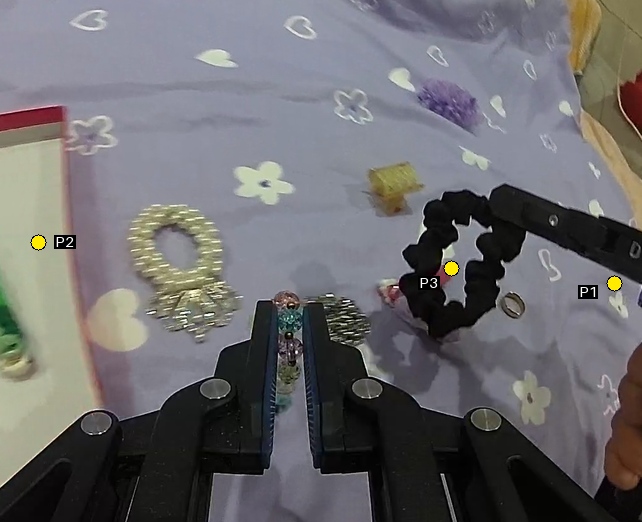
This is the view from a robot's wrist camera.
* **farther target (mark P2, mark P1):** Mark P1.
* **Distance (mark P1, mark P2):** 56.2 cm.
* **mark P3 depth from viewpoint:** 30.0 cm.
